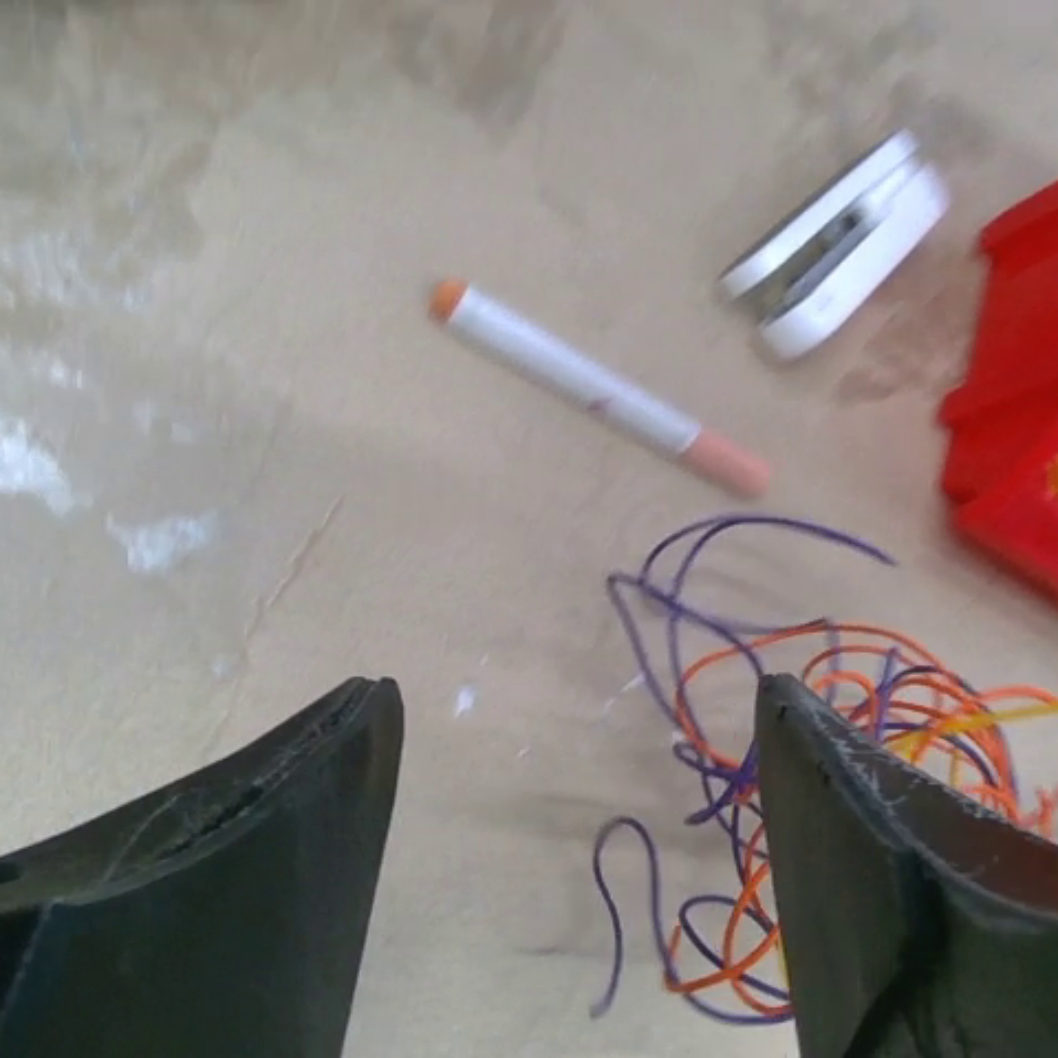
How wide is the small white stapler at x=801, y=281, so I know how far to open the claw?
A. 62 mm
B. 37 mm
B. 37 mm
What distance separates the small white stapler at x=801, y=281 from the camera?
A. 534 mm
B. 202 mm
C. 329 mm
C. 329 mm
